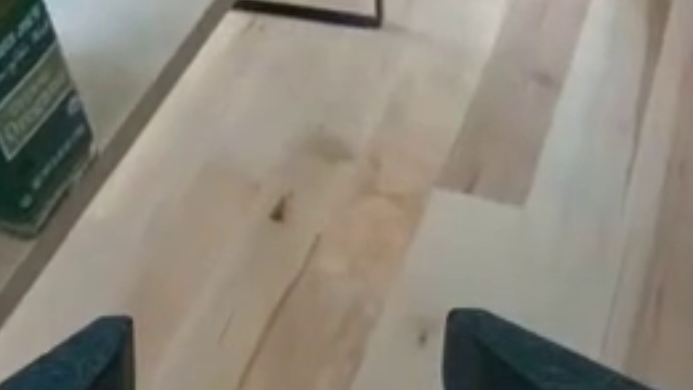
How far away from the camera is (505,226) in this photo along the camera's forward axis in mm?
439

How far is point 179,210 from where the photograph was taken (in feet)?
1.510

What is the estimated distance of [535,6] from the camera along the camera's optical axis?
1.828 feet

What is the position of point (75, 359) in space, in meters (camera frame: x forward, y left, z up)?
(0.085, 0.028, -0.017)

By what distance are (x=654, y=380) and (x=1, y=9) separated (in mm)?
299

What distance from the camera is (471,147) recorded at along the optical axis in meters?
0.478

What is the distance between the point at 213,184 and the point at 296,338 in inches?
4.45

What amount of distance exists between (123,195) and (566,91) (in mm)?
253

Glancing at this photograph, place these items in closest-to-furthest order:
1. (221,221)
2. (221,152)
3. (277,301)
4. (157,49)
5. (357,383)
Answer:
(157,49), (357,383), (277,301), (221,221), (221,152)

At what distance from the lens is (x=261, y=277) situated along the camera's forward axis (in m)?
0.426

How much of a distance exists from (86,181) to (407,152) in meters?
0.237

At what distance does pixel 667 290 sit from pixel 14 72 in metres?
0.306

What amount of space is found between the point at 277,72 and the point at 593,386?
461 mm

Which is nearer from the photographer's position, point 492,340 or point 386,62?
point 492,340

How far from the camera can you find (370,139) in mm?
488

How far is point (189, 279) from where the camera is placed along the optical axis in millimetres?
427

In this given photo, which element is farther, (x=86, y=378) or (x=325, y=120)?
(x=325, y=120)

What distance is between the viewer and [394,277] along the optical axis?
422mm

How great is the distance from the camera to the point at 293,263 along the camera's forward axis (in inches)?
16.93

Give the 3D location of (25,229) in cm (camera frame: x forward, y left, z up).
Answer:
(24.9, 9.7, -1.0)

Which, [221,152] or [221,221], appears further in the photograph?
[221,152]

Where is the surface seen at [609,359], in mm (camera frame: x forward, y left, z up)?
(387, -109, -70)

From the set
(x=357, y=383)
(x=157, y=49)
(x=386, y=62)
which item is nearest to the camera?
(x=157, y=49)
